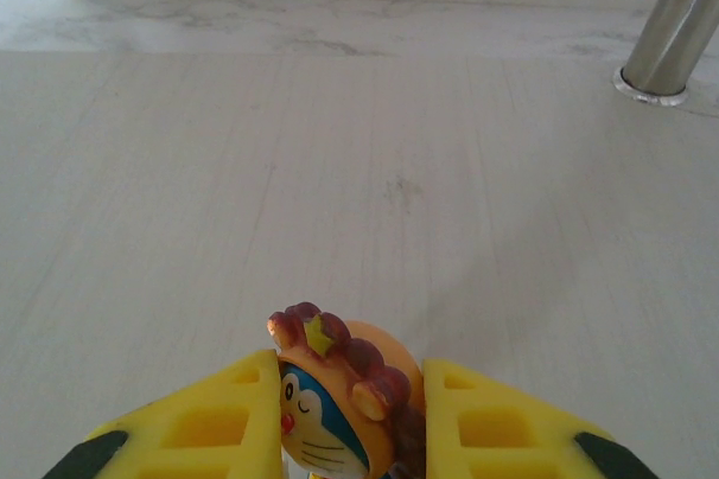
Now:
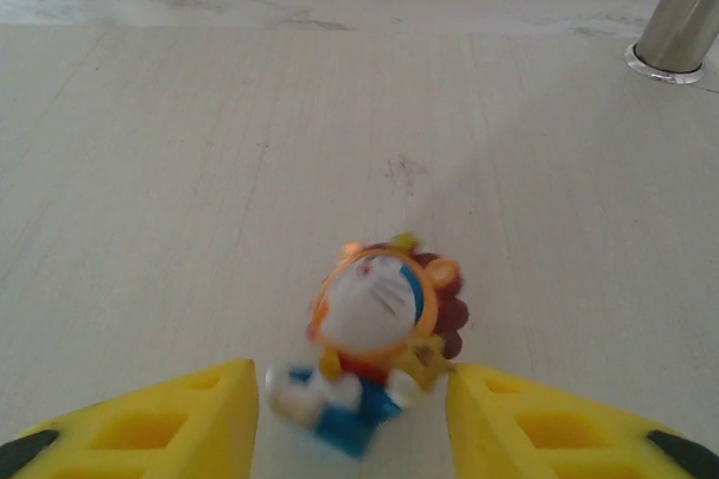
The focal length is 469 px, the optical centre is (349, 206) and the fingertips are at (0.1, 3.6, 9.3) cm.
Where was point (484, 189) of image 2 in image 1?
[476, 207]
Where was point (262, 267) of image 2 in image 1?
[270, 280]
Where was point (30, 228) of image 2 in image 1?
[60, 242]
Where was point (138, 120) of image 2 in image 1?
[154, 143]
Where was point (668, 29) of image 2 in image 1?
[652, 54]
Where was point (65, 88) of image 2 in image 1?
[87, 113]
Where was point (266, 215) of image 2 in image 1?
[273, 233]
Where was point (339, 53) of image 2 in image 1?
[342, 79]
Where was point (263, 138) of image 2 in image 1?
[271, 160]
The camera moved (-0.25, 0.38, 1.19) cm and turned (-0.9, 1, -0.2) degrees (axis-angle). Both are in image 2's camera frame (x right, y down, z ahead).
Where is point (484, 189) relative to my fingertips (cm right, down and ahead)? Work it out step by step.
In image 1: (476, 207)
Lens distortion: small
Corrected for the turn = (476, 207) rotated by (0.9, -1, 0.2) degrees = (467, 200)
Shift in x = 467 - 484 = -17 px
Pixels from centre = 467 - 349 = 118 px
Depth = (focal length * move right - pixels from centre * move ahead) / shift = (469 * (-0.25) - 118 * 1.19) / (-17) = (-117.25 - 140.42) / (-17) = -257.67 / (-17) = 15.2 cm
Right of the camera = (x - centre x) * depth / focal length = (484 - 349) * 15.2 / 469 = 4.4 cm
Down from the camera = (y - centre y) * depth / focal length = (189 - 206) * 15.2 / 469 = -0.6 cm
Offset = (right, down, depth) - fingertips = (4.4, -0.6, 15.2) - (0.1, 3.6, 9.3) = (4.3, -4.2, 5.9) cm
Is that point where the fingertips would close? no
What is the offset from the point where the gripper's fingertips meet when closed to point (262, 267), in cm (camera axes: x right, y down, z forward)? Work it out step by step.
In image 1: (270, 280)
Lens distortion: small
Corrected for the turn = (270, 280) rotated by (0.9, -1, 0.2) degrees = (262, 272)
Shift in y = 272 - 267 = 5 px, too small to triangulate
Depth ≈ 13.1 cm
Right of the camera = (x - centre x) * depth / focal length = (262 - 349) * 13.1 / 469 = -2.4 cm
Down from the camera = (y - centre y) * depth / focal length = (267 - 206) * 13.1 / 469 = 1.7 cm
Offset = (right, down, depth) - fingertips = (-2.4, 1.7, 13.1) - (0.1, 3.6, 9.3) = (-2.5, -1.9, 3.8) cm
Is that point where the fingertips would close? no
